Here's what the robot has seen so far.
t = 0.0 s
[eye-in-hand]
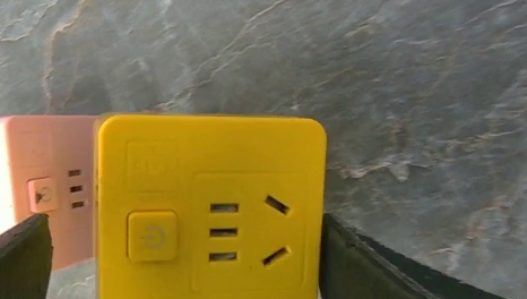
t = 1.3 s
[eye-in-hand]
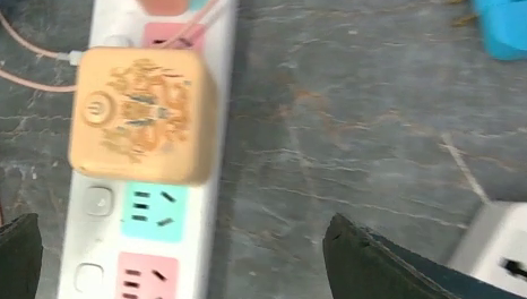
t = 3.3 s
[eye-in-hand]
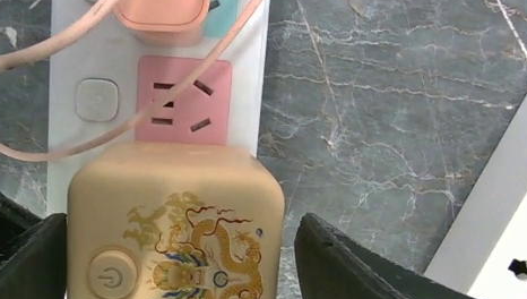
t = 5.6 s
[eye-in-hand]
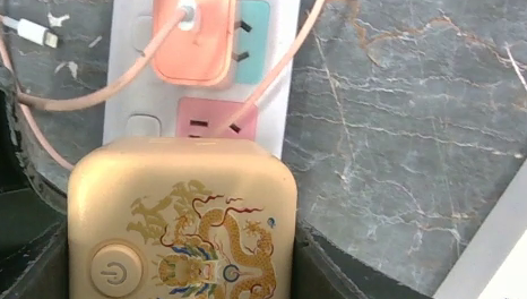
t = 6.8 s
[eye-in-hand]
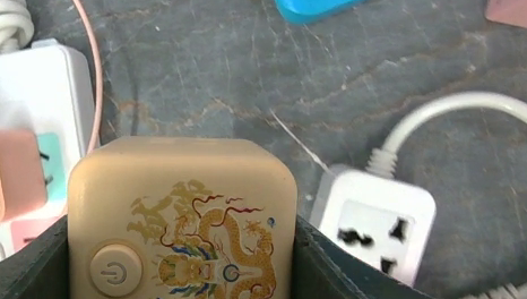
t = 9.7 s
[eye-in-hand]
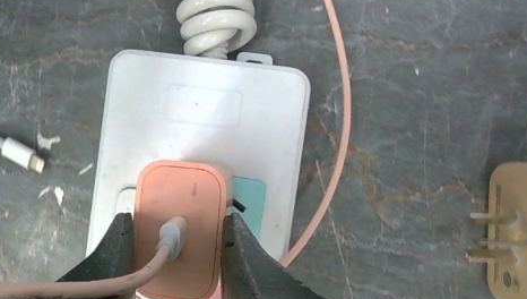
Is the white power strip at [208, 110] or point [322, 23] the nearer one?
The white power strip at [208, 110]

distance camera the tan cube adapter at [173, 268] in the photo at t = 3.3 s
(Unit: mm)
122 millimeters

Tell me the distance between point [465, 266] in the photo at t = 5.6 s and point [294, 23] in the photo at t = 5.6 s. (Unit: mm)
136 millimeters

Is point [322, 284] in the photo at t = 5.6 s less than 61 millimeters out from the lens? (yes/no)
No

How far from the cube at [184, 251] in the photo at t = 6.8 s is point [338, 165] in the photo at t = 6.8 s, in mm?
157 millimeters

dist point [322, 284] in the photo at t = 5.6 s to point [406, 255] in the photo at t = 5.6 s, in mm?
153 millimeters

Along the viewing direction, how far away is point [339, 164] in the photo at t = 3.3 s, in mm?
220 millimeters

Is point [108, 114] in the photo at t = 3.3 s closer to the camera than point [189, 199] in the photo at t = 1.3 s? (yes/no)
Yes

